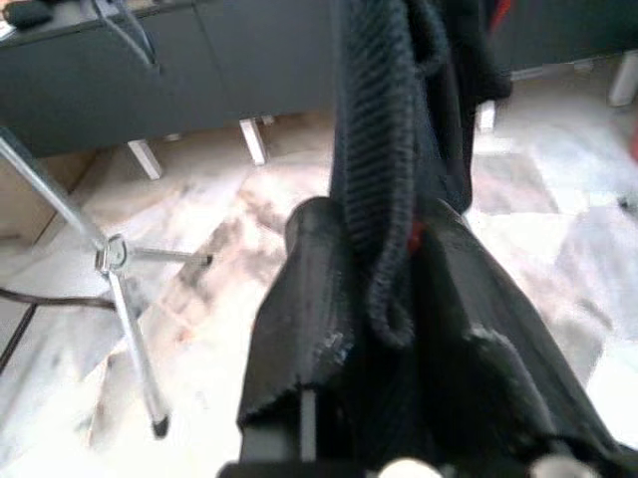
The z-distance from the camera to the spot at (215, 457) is 0.73 metres.
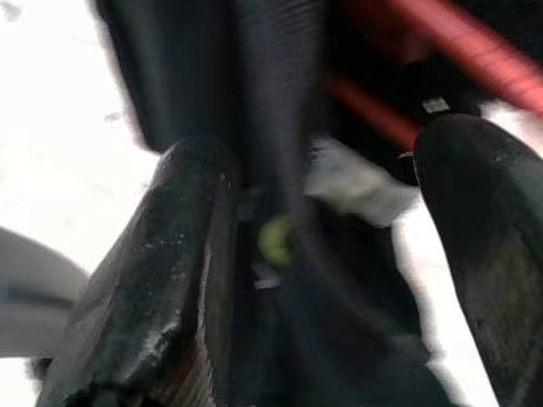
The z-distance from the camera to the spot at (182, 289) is 0.06 metres.
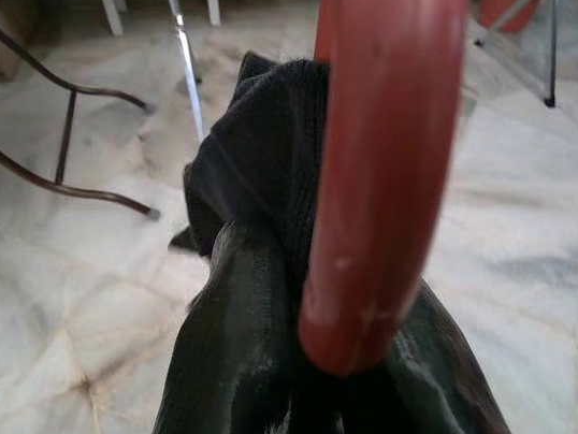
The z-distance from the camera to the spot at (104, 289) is 0.89 metres.
